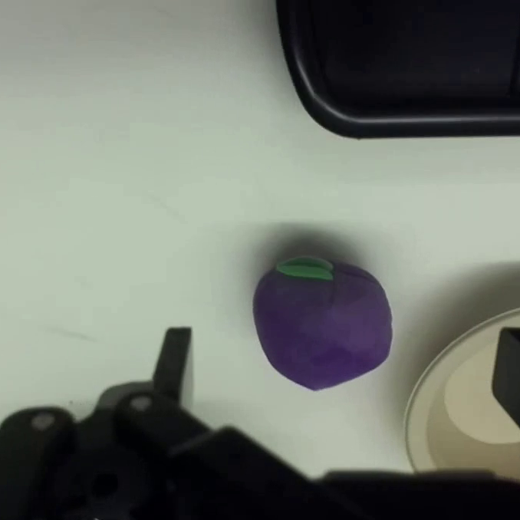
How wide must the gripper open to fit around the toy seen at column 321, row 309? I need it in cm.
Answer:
7.0 centimetres
